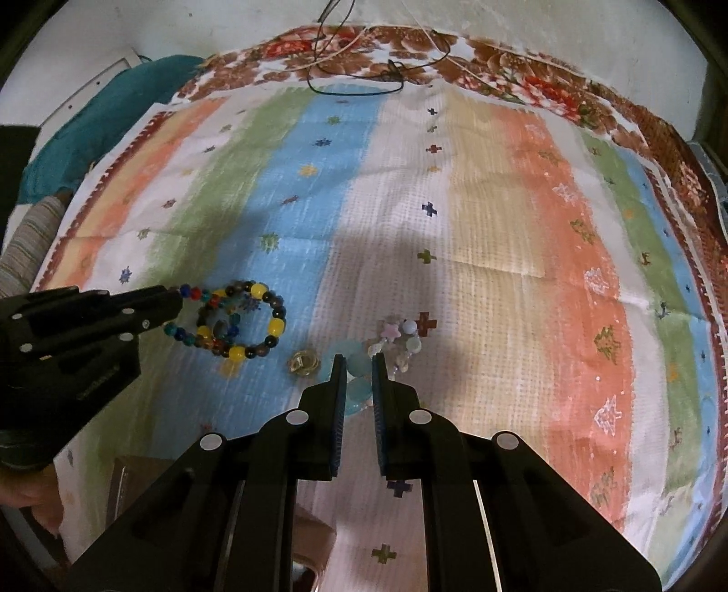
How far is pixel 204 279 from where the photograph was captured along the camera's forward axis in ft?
0.772

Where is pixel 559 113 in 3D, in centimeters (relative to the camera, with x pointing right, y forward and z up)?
(42.0, 38.7, 39.4)

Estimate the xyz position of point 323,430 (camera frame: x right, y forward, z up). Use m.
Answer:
(-0.011, 0.072, -0.037)

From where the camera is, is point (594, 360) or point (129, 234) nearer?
point (594, 360)

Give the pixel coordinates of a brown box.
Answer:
(137, 478)

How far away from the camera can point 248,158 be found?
31.7 cm

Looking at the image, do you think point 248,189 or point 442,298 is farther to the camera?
point 248,189

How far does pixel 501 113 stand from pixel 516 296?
37.7 cm

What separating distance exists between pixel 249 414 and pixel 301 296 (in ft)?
0.332

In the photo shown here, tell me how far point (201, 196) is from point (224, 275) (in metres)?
0.139

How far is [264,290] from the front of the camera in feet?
0.736

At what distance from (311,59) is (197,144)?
1.239ft

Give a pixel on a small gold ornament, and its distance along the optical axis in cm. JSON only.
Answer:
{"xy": [304, 363], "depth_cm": 19.6}

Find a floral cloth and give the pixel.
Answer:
[546,87]

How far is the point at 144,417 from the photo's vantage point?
0.170 meters

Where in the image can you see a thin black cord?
[355,94]

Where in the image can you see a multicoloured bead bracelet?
(191, 337)

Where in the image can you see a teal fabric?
(91,128)

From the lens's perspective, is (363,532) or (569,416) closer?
(363,532)

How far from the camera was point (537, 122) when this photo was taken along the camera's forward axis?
0.362m

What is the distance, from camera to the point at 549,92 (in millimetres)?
400

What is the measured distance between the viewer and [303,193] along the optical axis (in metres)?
0.276

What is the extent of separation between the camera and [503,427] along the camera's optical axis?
0.166m
